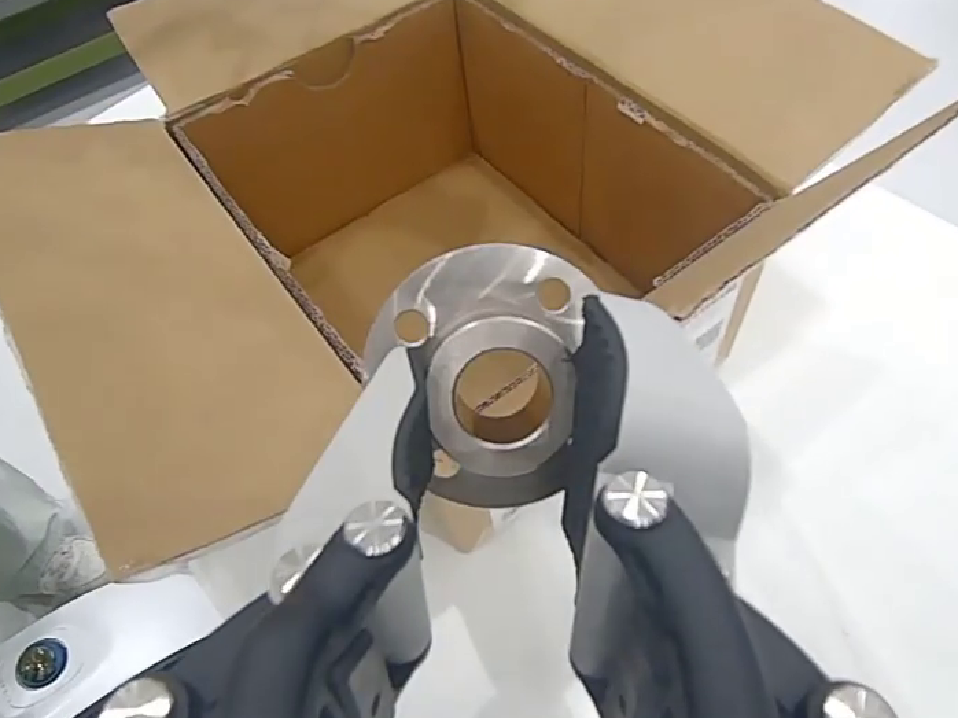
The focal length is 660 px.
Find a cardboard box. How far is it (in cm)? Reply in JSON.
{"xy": [618, 96], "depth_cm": 39.9}
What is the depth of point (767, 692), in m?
0.067
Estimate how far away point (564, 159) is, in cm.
48.5
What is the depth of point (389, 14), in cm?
45.9
